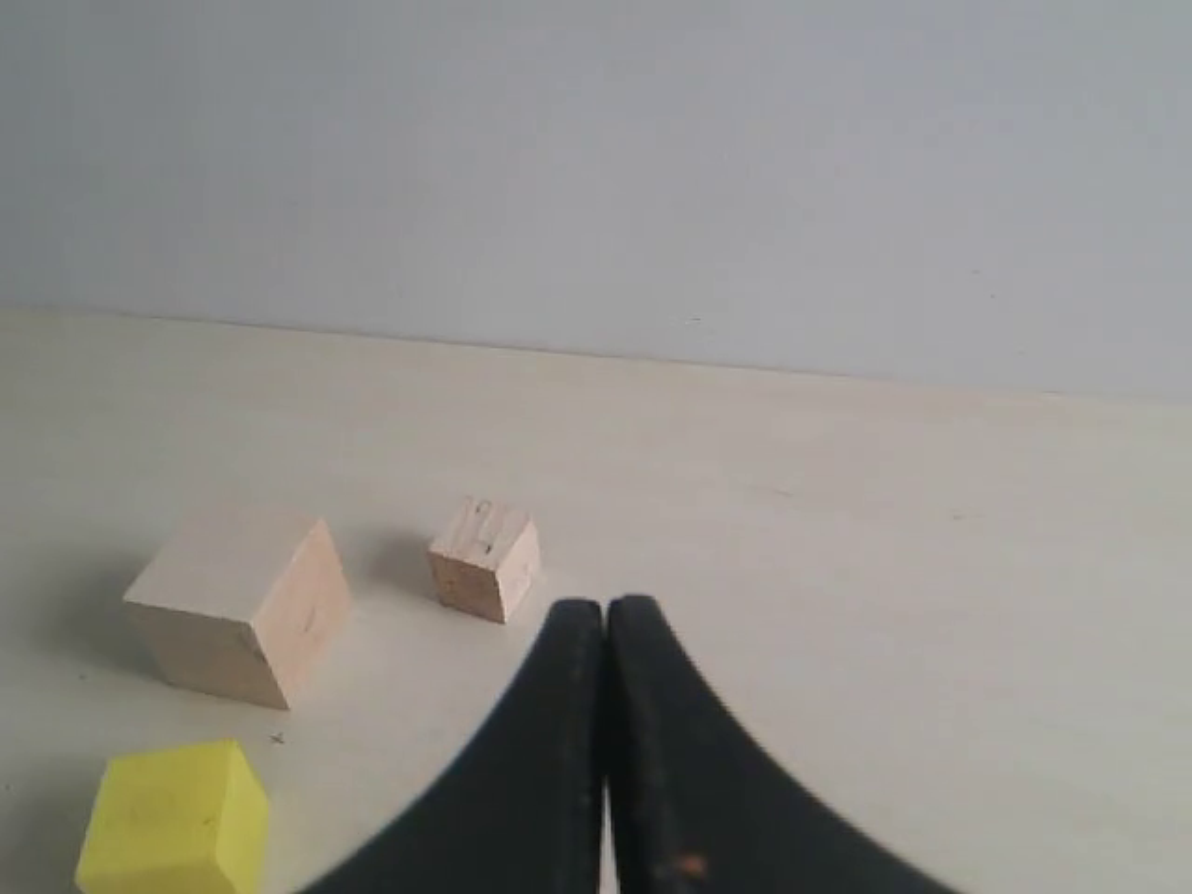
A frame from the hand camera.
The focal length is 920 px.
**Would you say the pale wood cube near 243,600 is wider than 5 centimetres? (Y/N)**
Y.

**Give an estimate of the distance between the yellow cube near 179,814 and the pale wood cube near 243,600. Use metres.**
roughly 0.107 metres

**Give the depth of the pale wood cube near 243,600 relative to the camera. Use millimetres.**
I'd say 484 millimetres.

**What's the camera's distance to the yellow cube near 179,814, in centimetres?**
About 41.5 centimetres.

